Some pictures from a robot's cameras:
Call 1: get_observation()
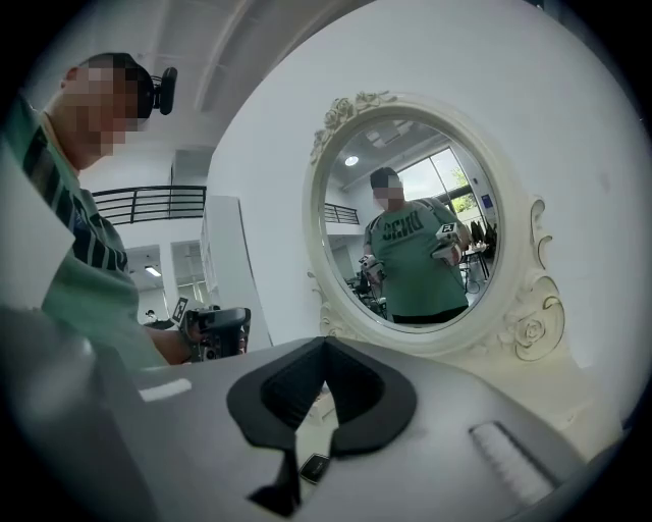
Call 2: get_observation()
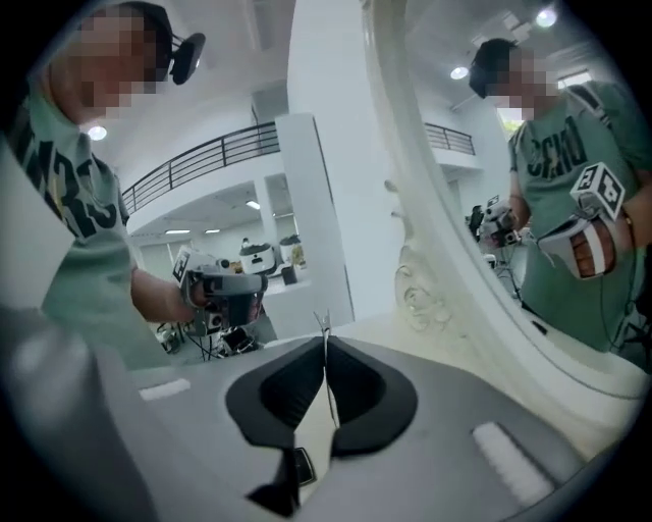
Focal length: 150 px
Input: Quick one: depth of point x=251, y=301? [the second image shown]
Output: 0.227 metres.
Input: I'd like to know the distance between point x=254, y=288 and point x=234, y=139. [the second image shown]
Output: 3.842 metres.
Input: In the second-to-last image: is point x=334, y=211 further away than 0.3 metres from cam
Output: Yes.
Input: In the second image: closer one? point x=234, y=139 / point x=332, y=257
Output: Point x=332, y=257.
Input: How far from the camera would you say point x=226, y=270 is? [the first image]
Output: 0.892 metres.
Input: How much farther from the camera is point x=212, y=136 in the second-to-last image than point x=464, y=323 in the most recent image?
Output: 2.646 metres.
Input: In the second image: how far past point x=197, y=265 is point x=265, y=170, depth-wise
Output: 2.390 metres.
